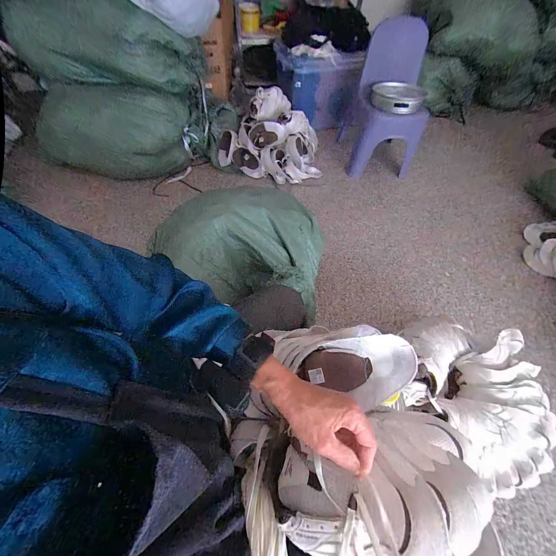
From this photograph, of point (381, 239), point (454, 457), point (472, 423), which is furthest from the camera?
point (381, 239)

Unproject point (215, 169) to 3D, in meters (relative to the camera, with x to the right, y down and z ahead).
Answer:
(-0.356, -0.621, 1.448)

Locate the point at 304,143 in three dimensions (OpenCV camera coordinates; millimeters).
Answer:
(149, -756, 1421)

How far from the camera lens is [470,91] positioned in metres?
1.677

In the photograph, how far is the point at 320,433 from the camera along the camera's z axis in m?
0.272

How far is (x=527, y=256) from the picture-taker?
114.2 cm

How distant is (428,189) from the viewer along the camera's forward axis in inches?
54.90

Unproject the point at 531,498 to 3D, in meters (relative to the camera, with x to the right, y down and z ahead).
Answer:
(0.715, 0.621, 0.714)

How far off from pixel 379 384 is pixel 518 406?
45.8cm

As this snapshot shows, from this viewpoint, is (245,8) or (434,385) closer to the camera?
(434,385)

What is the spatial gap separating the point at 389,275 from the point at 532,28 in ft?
6.112

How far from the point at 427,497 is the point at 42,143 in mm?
2073

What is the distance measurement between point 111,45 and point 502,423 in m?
2.055

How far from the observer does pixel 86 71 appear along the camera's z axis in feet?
4.001

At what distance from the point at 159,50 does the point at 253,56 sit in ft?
2.350

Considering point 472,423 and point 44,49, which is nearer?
point 472,423

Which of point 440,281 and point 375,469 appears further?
point 440,281

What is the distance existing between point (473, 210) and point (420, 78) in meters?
0.951

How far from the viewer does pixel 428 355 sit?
0.640m

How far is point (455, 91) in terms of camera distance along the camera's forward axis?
5.464 feet

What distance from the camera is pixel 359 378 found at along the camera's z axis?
449 mm

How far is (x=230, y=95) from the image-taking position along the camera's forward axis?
5.567 feet

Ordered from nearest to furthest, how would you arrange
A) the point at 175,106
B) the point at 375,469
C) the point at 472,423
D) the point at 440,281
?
1. the point at 375,469
2. the point at 472,423
3. the point at 440,281
4. the point at 175,106
